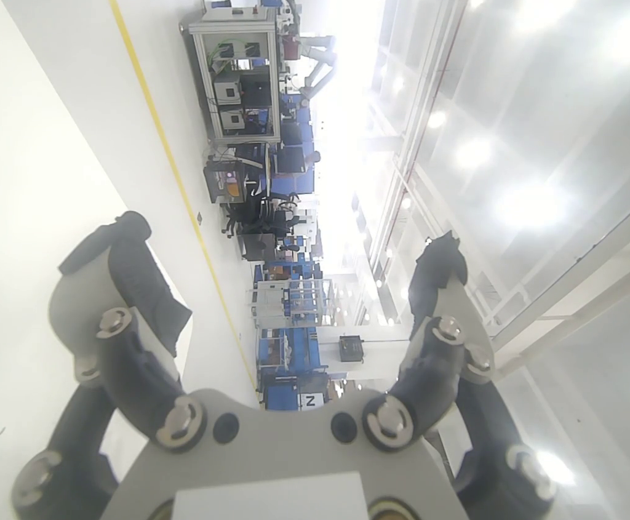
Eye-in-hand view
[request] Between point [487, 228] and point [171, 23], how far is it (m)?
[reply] 4.372 metres.
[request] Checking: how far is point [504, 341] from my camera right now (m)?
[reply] 3.729 metres.
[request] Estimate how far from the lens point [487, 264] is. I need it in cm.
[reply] 406.7 centimetres.
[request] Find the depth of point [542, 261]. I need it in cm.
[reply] 324.4 centimetres.
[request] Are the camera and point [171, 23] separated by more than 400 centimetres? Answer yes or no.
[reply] No.
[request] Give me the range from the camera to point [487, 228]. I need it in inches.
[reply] 155.9 inches.
